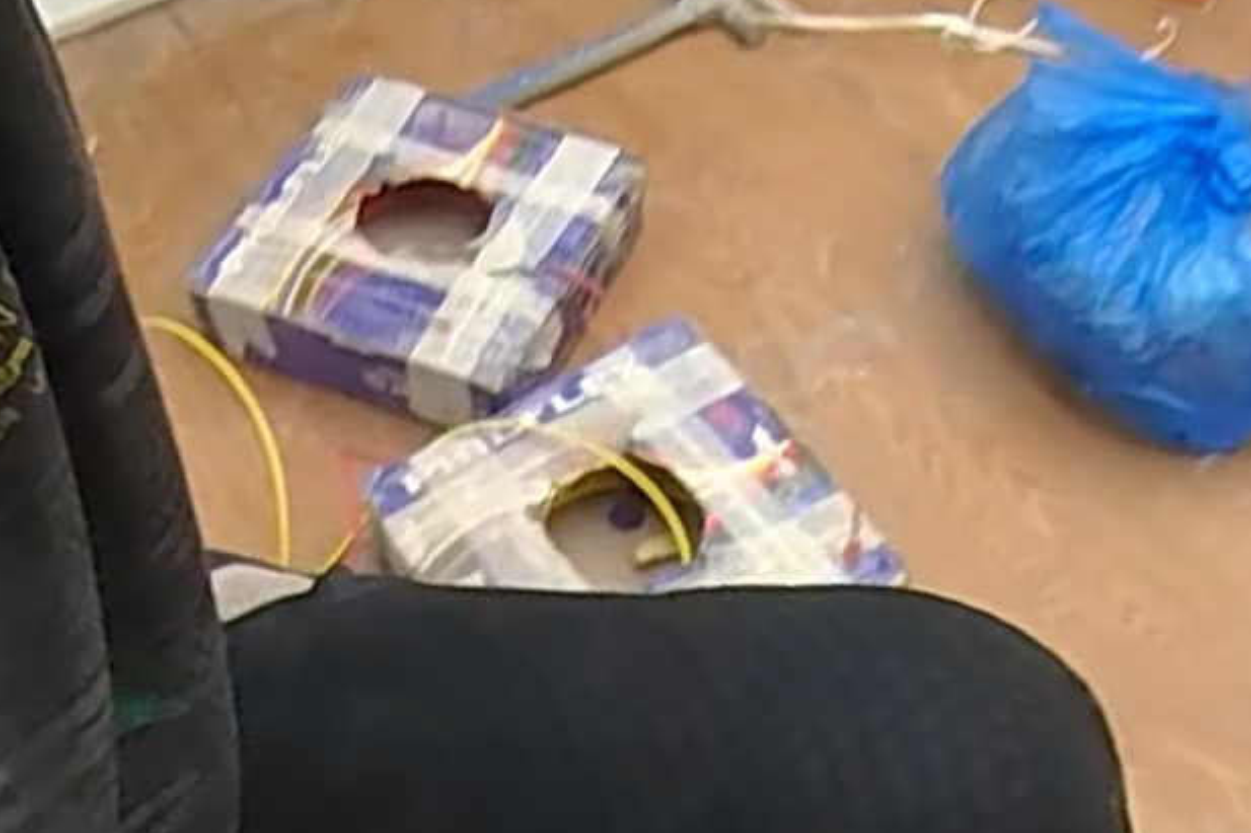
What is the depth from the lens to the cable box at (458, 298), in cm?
116.9
